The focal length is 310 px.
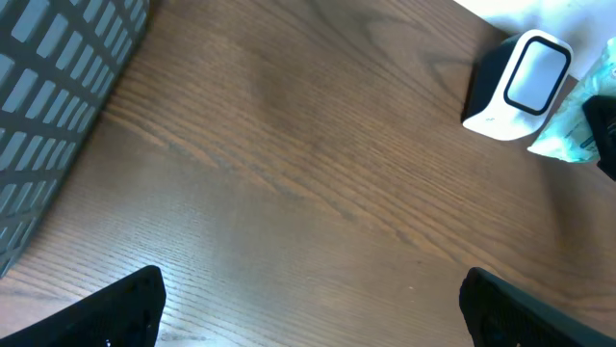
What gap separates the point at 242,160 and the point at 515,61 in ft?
1.14

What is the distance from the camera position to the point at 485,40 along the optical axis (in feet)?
1.52

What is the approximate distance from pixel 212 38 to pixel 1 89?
237 millimetres

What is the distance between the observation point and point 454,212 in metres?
0.44

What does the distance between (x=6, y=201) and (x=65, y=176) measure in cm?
12.1

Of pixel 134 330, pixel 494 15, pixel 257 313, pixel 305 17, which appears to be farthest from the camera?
pixel 494 15

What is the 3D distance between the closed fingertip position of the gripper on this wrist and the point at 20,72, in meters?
0.19

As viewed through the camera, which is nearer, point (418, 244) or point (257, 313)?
point (257, 313)

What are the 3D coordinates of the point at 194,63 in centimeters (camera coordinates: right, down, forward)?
(-13.2, -12.7, 35.6)

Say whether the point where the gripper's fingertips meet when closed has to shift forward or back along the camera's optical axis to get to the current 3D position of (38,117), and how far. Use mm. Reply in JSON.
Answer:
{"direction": "forward", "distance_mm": 107}

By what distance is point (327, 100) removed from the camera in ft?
1.30

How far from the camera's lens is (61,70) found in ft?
0.66

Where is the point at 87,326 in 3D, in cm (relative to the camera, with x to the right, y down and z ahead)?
(-4.8, 3.3, 6.7)

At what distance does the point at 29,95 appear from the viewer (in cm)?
18.2

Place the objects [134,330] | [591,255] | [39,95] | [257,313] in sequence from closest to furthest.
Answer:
[134,330], [39,95], [257,313], [591,255]

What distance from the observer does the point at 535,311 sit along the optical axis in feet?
0.22

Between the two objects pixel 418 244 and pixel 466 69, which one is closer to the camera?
pixel 418 244

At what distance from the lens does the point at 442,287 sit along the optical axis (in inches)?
17.09

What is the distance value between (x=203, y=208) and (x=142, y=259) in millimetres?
83

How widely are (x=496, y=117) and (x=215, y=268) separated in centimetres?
39.4

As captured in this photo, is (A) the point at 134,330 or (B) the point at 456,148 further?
(B) the point at 456,148

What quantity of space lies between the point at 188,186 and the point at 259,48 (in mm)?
183

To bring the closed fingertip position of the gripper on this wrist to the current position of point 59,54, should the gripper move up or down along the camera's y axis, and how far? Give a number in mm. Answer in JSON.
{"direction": "up", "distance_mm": 108}

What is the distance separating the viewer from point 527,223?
47.6 centimetres

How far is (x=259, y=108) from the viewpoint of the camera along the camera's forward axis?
37.4cm

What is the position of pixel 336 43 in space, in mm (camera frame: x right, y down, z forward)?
(34, -168, 402)

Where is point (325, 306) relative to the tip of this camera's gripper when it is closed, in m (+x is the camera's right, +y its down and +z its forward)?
(0.021, 0.131, 0.295)
